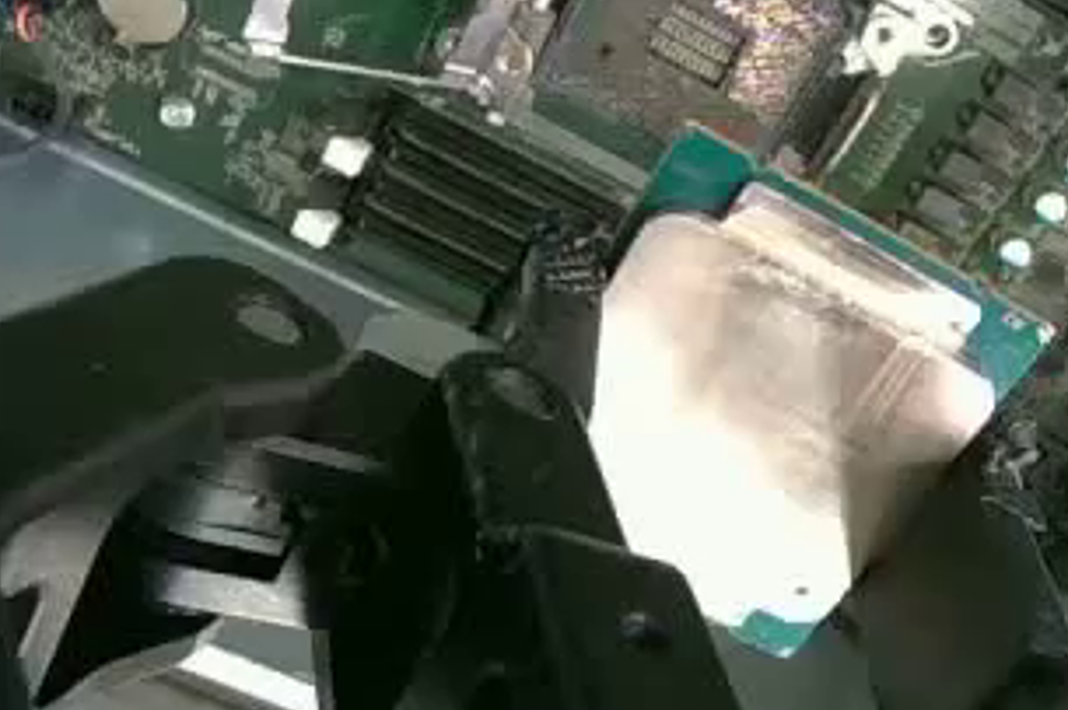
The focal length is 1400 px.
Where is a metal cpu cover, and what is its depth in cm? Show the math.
Location: (786, 386)
Endpoints: (618, 274), (904, 510)
Size in the image = sqrt((904 - 618)^2 + (510 - 274)^2) = 371 px
Physical size ≈ 3.9 cm
Distance from the camera = focal length * physical size / size in the image = 1400 * 3.9 / 371 = 14.7 cm
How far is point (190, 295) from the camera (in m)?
0.10
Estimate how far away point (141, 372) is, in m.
0.09
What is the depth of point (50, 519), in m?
0.08
